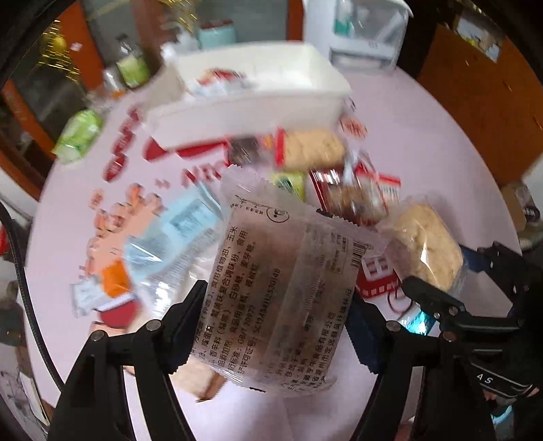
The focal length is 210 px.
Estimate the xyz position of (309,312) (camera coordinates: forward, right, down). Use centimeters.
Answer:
(8.2, 1.6, 3.9)

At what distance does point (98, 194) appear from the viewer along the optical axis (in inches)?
10.91

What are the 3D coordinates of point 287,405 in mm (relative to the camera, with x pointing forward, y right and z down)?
(158, 17, 194)

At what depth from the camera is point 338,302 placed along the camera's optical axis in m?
0.085

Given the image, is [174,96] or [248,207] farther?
[174,96]

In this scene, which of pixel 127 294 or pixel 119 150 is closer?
pixel 127 294

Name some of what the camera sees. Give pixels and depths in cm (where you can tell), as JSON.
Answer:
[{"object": "clear printed snack packet", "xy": [286, 288]}, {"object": "pale blue bag", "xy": [169, 244], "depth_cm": 20.8}]

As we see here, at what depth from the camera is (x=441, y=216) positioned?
25.4 centimetres

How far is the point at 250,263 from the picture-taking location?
0.283 ft

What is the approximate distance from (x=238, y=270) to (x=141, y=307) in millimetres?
185

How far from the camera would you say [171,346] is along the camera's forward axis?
0.200 ft

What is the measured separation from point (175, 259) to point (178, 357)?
0.477 feet

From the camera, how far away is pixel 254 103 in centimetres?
25.1

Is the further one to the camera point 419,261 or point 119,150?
point 119,150

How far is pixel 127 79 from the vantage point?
1.278ft

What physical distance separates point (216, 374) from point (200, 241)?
14.0 centimetres

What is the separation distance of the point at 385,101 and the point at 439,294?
46.5 centimetres

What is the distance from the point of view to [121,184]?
28.3cm
